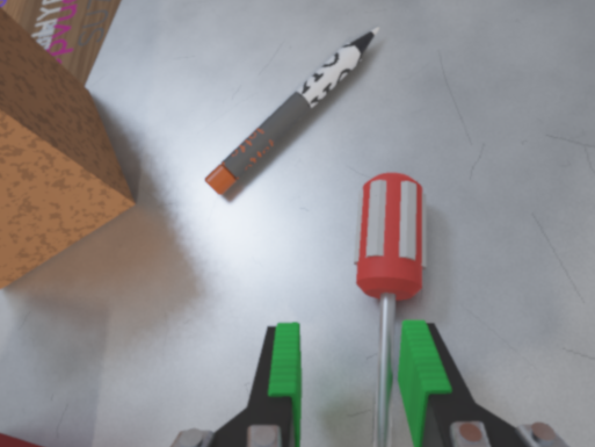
Prompt: Of the screwdriver at (389, 279) and the pen at (288, 114), which has the smaller depth?
A. the pen
B. the screwdriver
Response: B

Prompt: Check: point (331, 195) nearer than 0.09 meters to camera?
A. Yes
B. No
Response: B

Prompt: what depth is point (278, 138) at
A. 0.191 meters
B. 0.309 meters
C. 0.118 meters
D. 0.499 meters
Response: A

Prompt: the depth at point (317, 330)?
A. 0.228 meters
B. 0.158 meters
Response: B

